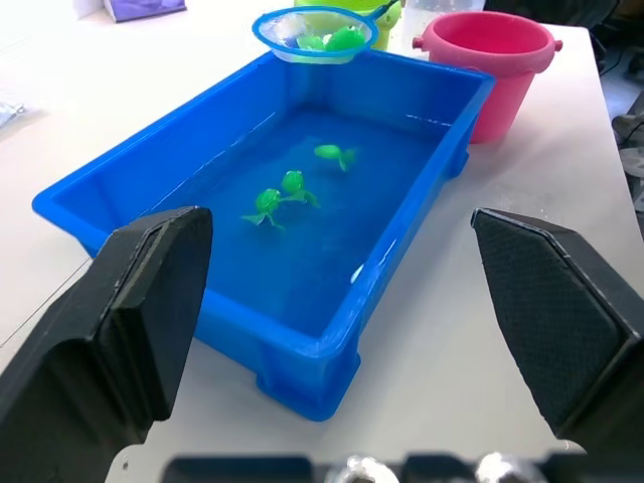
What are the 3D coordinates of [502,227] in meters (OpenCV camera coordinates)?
(0.040, -0.003, 0.085)

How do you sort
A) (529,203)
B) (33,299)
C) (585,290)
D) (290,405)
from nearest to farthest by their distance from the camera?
1. (585,290)
2. (290,405)
3. (33,299)
4. (529,203)

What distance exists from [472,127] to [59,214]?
27.7cm

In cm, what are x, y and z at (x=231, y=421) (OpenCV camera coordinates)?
(-4.3, 9.1, 19.7)

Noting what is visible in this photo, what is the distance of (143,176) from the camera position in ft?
0.85

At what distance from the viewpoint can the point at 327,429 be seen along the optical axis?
19.5 cm

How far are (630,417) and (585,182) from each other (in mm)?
341

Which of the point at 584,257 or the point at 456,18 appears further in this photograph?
the point at 456,18

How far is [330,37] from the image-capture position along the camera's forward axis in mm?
336

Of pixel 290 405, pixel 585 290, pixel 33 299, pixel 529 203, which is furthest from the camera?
pixel 529 203

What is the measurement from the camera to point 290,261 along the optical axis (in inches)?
10.10

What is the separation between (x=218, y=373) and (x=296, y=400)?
47 mm

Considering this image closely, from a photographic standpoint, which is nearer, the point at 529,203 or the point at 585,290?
the point at 585,290

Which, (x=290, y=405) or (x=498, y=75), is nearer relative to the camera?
(x=290, y=405)

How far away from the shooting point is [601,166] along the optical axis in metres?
0.35

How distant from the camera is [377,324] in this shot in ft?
0.76

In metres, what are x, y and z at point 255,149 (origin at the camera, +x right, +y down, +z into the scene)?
(-0.055, -0.079, 0.344)

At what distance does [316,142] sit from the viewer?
0.35m

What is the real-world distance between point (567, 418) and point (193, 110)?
27.5 centimetres

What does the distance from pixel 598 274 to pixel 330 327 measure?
10.5cm

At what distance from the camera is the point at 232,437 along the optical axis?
19.2cm

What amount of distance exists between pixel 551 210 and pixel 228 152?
264 mm

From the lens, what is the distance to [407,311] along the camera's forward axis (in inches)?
9.42
